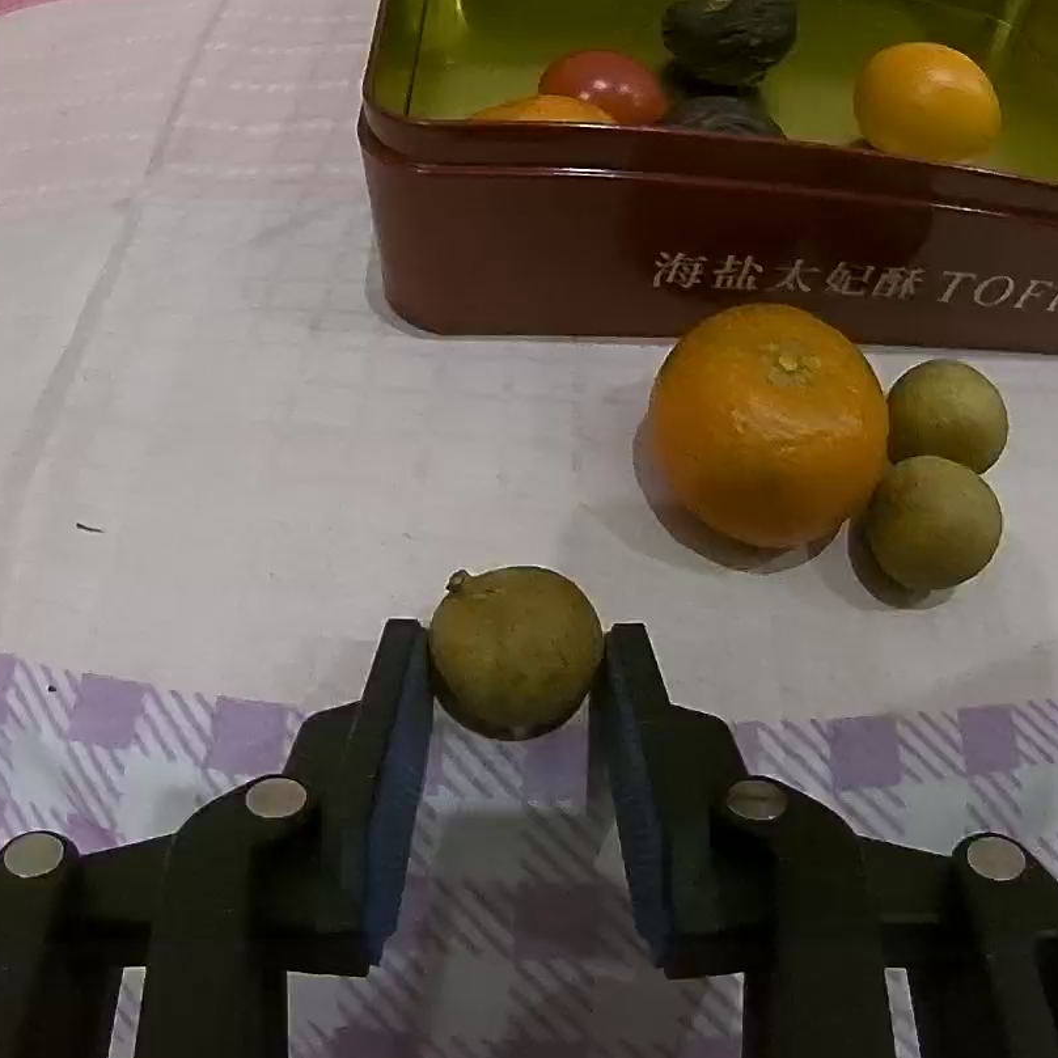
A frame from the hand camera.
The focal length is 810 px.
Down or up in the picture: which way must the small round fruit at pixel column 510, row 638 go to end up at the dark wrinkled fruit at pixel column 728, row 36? up
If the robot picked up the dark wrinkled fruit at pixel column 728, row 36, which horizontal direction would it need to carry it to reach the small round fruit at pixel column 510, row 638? left
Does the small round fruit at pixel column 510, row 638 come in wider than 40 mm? no
